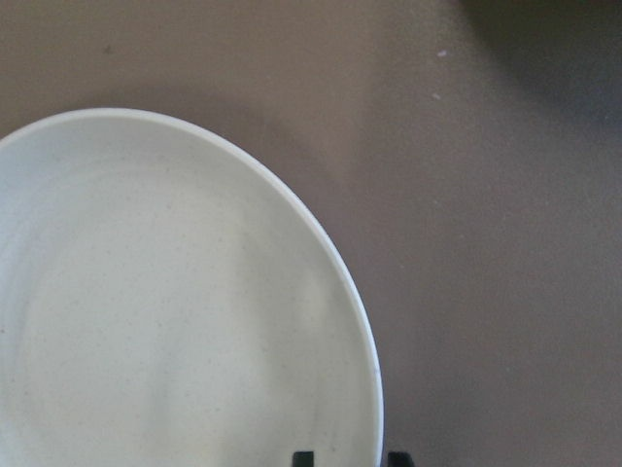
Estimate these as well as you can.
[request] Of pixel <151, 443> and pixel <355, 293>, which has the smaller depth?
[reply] Pixel <355, 293> is closest.
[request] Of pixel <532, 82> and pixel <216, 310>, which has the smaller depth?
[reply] Pixel <532, 82> is closest.
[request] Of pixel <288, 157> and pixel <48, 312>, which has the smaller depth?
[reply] Pixel <288, 157> is closest.
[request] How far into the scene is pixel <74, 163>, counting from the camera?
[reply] Maybe 17.4 cm.
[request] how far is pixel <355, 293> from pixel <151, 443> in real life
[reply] roughly 11.1 cm
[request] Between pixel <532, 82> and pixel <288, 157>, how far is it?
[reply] 8.6 cm
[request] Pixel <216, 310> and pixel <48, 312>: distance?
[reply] ~7.9 cm
